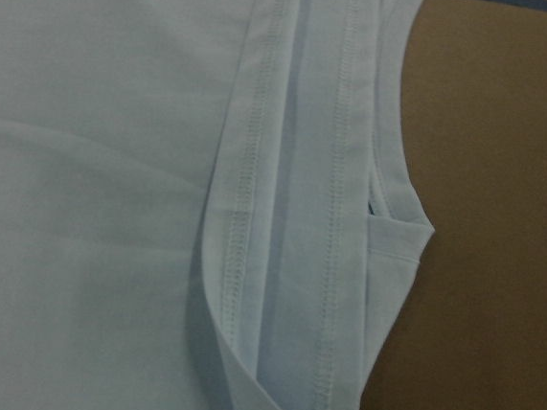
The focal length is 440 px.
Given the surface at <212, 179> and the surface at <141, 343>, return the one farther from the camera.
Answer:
the surface at <212, 179>
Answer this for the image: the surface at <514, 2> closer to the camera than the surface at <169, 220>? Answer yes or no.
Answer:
no
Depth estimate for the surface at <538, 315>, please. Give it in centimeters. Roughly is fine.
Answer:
21 centimetres
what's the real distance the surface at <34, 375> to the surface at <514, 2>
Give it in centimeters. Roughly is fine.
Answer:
34 centimetres
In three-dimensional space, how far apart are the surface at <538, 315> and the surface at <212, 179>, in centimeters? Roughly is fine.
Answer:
17 centimetres
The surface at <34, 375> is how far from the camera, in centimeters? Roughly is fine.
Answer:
18 centimetres
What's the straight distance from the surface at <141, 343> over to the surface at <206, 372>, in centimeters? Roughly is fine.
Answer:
3 centimetres
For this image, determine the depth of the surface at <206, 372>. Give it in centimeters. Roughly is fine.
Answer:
19 centimetres
